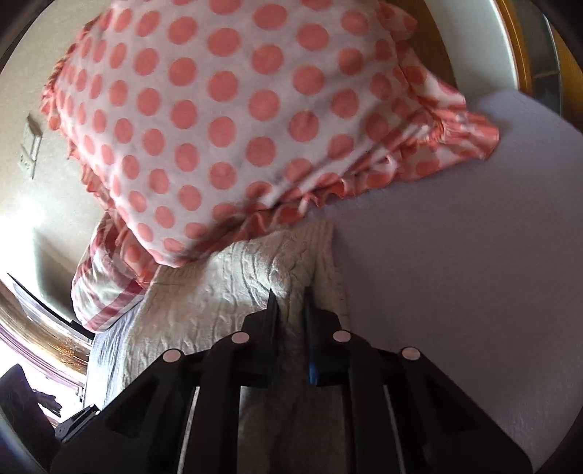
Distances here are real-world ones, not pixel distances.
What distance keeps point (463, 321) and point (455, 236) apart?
6.2 centimetres

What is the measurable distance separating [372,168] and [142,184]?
0.248 meters

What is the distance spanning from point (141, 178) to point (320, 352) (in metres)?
0.240

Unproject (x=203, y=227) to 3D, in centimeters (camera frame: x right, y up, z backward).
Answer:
(-9.8, 1.1, -24.0)

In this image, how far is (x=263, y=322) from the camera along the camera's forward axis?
9.2cm

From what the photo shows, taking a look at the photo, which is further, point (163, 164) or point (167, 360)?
point (163, 164)

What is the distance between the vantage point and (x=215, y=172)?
7.95 inches

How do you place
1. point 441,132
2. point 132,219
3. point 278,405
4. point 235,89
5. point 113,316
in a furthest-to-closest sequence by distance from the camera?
1. point 113,316
2. point 132,219
3. point 441,132
4. point 235,89
5. point 278,405

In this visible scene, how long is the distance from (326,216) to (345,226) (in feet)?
0.090

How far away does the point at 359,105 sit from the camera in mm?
172

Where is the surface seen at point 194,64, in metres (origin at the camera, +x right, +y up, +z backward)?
(-0.083, 0.148, -0.137)

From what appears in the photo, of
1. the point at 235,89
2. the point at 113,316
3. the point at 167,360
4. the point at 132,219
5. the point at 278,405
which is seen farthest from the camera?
the point at 113,316

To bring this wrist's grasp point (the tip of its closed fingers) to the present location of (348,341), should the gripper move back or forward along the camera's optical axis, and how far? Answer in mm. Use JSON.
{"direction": "back", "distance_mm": 54}

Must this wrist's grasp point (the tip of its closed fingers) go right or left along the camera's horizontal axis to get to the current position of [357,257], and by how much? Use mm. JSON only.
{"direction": "right", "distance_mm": 51}

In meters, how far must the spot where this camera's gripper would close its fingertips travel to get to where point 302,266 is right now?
0.023

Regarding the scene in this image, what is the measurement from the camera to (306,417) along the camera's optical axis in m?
0.084

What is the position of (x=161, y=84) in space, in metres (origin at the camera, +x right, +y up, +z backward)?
(-0.118, 0.138, -0.144)

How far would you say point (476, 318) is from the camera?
0.307 feet

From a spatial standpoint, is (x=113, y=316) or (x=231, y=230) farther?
(x=113, y=316)

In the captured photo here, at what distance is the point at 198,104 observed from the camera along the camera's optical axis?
6.41 inches

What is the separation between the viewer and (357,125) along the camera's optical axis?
0.182 metres

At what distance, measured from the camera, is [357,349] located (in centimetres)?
7.1

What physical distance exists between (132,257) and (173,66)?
27.5 centimetres

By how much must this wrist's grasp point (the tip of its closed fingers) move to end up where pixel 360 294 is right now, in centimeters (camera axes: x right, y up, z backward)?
(4.9, -0.5, -2.4)

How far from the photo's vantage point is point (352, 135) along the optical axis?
0.186m

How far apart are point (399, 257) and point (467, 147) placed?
14.0cm

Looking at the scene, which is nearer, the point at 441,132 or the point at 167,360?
the point at 167,360
